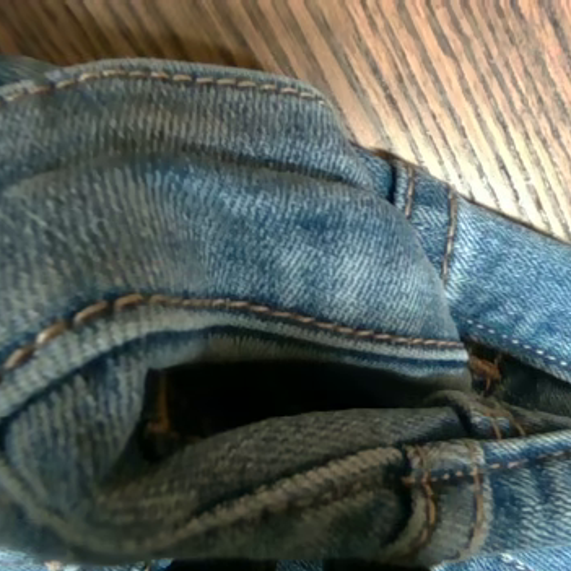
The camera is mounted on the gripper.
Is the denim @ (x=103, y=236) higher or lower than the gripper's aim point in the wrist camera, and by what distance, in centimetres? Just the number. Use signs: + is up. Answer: 5.1
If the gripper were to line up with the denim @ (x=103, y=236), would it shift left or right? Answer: left
